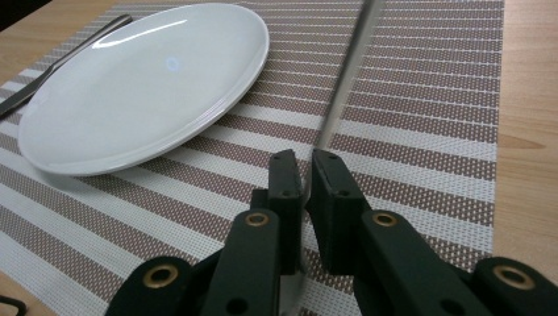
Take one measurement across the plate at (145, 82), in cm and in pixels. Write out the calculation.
True size ≈ 19.1 cm
Opposite edges: (20, 151), (266, 28)
Apparent size = √((266 - 20)² + (151 - 28)²) = 275 px
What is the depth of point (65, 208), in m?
0.174
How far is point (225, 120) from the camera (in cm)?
19.0
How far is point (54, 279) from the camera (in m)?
0.145
